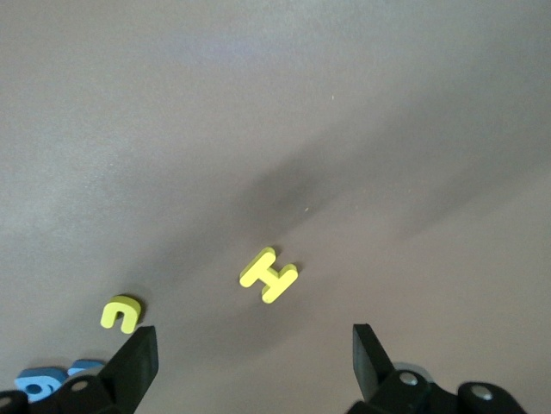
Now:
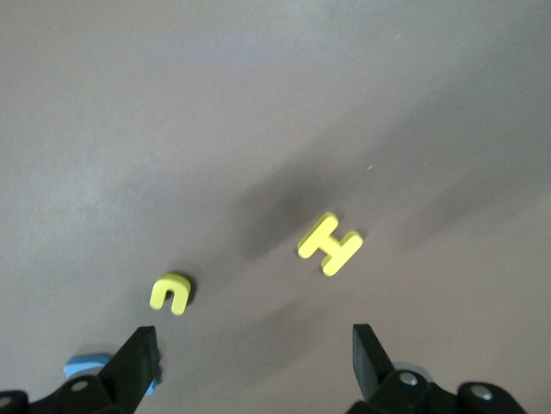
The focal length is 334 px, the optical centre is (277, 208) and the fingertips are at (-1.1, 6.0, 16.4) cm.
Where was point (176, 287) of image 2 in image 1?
[126, 309]
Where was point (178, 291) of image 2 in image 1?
[128, 312]
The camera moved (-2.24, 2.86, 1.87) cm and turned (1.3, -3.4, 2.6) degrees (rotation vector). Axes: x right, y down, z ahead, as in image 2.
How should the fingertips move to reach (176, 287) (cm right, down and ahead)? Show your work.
Match in image 1: (126, 309)
Lens distortion: small
Corrected for the turn = (126, 309) rotated by (-1.3, 3.4, -2.6) degrees = (153, 321)
Disparity in y = 321 - 287 = 34 px
Pixels from centre = 321 - 208 = 113 px
Depth = (focal length * move down - pixels from centre * move ahead) / disparity = (334 * 2.86 - 113 * 1.87) / 34 = (955.24 - 211.31) / 34 = 743.93 / 34 = 21.9 cm
Right of the camera = (x - centre x) * depth / focal length = (176 - 277) * 21.9 / 334 = -6.6 cm
Down from the camera = (y - centre y) * depth / focal length = (287 - 208) * 21.9 / 334 = 5.2 cm
Offset = (right, down, depth) - fingertips = (-6.6, 5.2, 21.9) - (-1.1, 6.0, 16.4) = (-5.5, -0.8, 5.5) cm
Between the fingers? no
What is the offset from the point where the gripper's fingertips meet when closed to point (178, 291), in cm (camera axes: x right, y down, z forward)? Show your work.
Match in image 1: (128, 312)
Lens distortion: small
Corrected for the turn = (128, 312) rotated by (-1.3, 3.4, -2.6) degrees = (155, 324)
Disparity in y = 324 - 291 = 33 px
Pixels from centre = 324 - 208 = 116 px
Depth = (focal length * move down - pixels from centre * move ahead) / disparity = (334 * 2.86 - 116 * 1.87) / 33 = (955.24 - 216.92) / 33 = 738.32 / 33 = 22.4 cm
Right of the camera = (x - centre x) * depth / focal length = (178 - 277) * 22.4 / 334 = -6.6 cm
Down from the camera = (y - centre y) * depth / focal length = (291 - 208) * 22.4 / 334 = 5.6 cm
Offset = (right, down, depth) - fingertips = (-6.6, 5.6, 22.4) - (-1.1, 6.0, 16.4) = (-5.5, -0.4, 6.0) cm
Between the fingers? no
